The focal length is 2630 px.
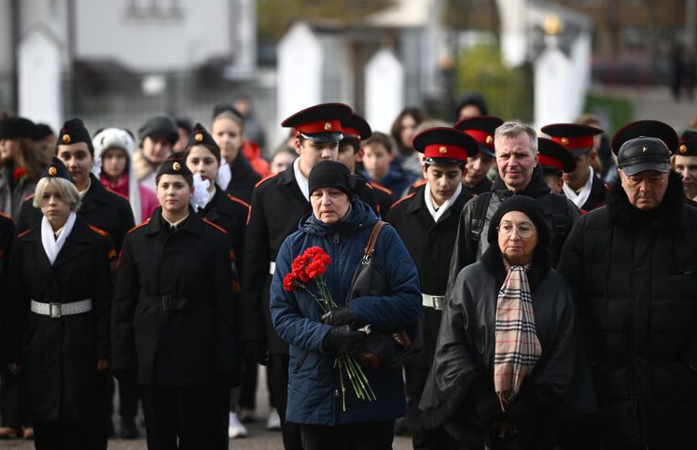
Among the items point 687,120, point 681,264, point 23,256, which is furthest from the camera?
point 687,120

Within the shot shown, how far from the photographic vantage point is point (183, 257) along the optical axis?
49.8 feet

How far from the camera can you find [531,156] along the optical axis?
1425 cm

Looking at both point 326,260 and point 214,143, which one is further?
point 214,143

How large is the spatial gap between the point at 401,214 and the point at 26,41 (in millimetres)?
32270

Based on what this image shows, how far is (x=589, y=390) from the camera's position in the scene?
12.7m

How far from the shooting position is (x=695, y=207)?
13759 mm

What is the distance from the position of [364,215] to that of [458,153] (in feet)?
8.28

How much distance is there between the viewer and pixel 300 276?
13.3 metres

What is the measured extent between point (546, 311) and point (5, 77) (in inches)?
1500

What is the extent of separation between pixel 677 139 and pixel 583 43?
52878 millimetres

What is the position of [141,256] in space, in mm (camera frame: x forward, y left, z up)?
(15210, 1197, -181)

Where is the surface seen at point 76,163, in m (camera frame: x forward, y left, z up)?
(17.17, 1.78, 0.40)

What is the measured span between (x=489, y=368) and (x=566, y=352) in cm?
40

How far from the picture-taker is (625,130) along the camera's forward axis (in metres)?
15.2

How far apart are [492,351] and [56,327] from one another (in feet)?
11.6

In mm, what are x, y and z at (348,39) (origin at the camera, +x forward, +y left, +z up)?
(62593, 0, 4404)

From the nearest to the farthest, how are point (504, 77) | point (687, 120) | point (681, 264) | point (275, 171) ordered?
point (681, 264) < point (275, 171) < point (504, 77) < point (687, 120)

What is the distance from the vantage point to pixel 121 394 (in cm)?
1917

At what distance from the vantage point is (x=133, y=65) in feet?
260

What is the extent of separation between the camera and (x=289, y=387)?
13695 millimetres

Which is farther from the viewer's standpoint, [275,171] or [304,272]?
[275,171]

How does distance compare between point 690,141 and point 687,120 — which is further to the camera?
point 687,120
